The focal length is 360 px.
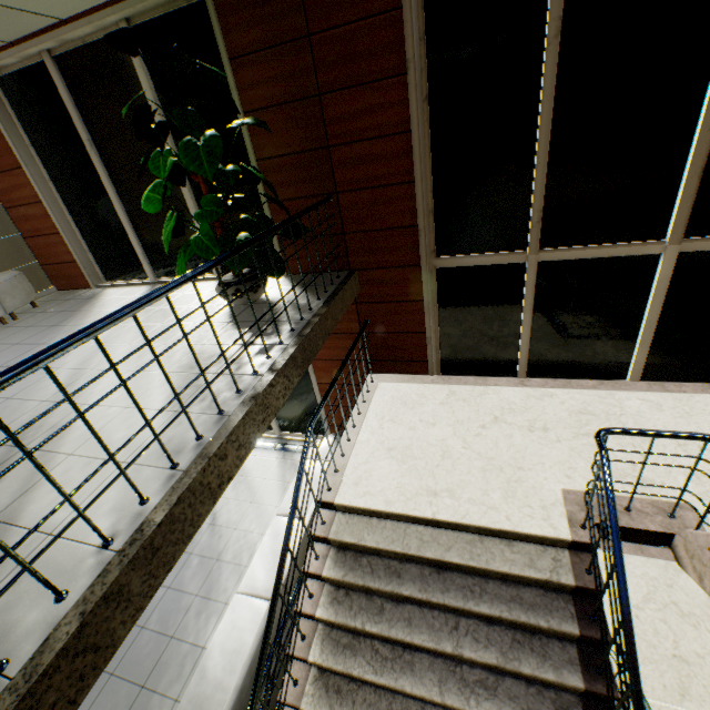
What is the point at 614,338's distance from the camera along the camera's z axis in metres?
4.62

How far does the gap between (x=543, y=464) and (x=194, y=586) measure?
4.99 meters

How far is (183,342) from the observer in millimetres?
3803

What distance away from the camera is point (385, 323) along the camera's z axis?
5.24 metres

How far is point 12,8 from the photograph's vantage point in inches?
149

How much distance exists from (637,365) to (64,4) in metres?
7.98

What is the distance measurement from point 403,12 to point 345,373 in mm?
4447

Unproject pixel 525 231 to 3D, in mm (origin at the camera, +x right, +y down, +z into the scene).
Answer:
(2033, -1477, 4238)

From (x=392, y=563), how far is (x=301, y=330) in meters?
2.50

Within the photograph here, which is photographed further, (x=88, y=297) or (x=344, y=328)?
(x=88, y=297)

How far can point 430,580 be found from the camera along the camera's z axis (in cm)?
335

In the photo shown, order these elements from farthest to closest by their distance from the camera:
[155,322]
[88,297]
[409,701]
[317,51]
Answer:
1. [88,297]
2. [155,322]
3. [317,51]
4. [409,701]

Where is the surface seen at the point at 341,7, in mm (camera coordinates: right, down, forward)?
(-136, -3404, 3475)

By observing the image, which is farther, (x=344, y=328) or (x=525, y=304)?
(x=344, y=328)

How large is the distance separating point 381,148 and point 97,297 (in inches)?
204

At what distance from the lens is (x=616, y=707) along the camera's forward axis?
94.3 inches

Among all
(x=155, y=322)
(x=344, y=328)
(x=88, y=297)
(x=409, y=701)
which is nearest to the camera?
(x=409, y=701)

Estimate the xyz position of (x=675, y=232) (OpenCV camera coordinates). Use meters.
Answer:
(3.42, -1.31, 3.79)

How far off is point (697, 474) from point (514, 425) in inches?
65.8

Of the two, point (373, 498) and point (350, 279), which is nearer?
point (373, 498)

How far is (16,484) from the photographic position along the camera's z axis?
7.57 ft

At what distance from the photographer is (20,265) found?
6.31 m

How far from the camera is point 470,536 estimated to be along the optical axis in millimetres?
3471
